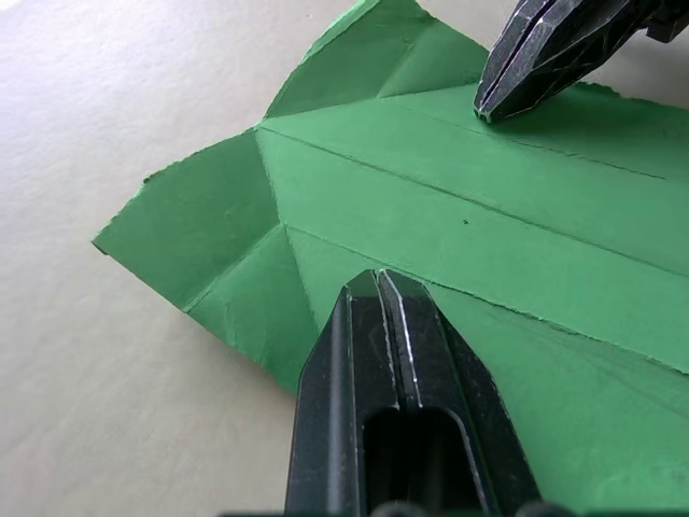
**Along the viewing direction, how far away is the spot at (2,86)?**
about 15.3cm

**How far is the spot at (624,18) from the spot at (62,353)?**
about 18.0cm

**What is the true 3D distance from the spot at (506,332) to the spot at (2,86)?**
about 18.9cm

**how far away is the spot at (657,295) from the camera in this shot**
about 10.5cm

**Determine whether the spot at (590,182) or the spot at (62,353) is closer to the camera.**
the spot at (62,353)

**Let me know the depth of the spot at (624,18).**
about 12.6cm

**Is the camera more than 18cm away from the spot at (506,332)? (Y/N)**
N

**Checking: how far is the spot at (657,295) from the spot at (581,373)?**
about 3.2cm

